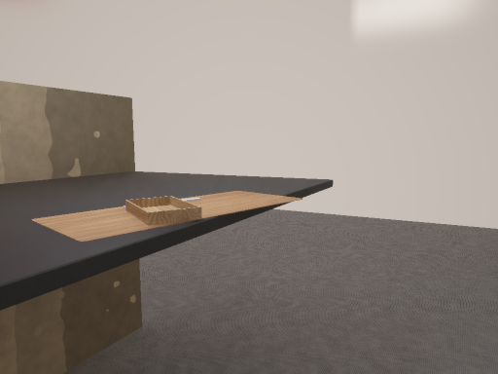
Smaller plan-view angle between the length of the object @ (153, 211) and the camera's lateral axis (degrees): 59
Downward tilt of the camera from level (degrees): 7
